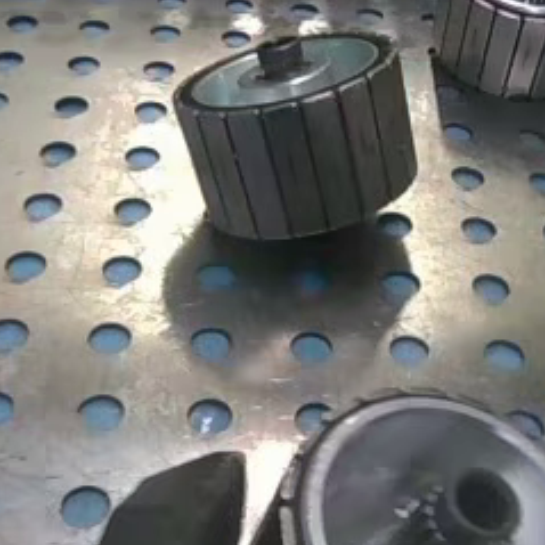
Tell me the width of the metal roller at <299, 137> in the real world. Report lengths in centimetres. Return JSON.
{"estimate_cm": 3.5}

